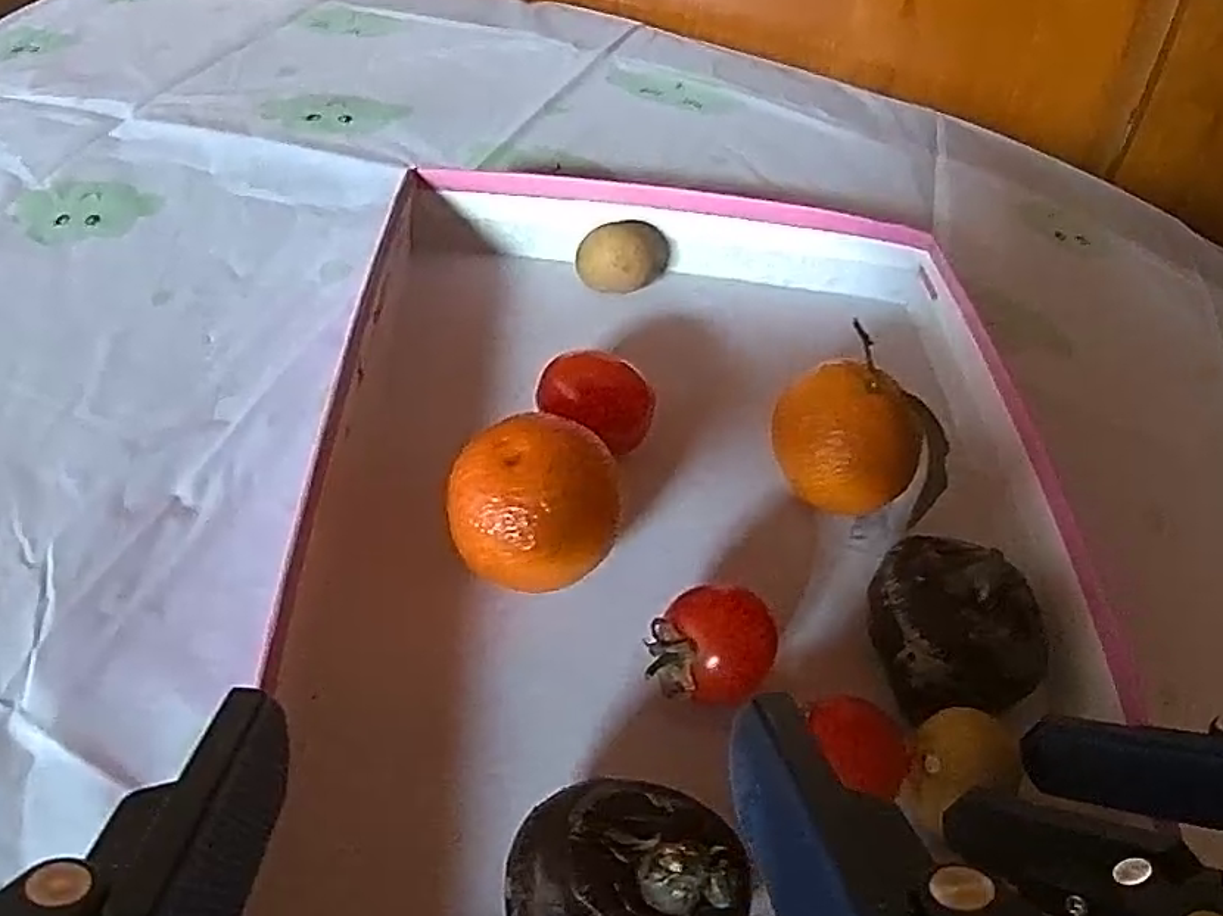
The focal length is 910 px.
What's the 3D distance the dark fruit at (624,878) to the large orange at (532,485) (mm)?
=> 83 mm
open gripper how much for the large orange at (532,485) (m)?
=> 0.038 m
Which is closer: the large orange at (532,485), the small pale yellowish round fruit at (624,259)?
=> the large orange
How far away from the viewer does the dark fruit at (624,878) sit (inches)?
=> 5.6 in
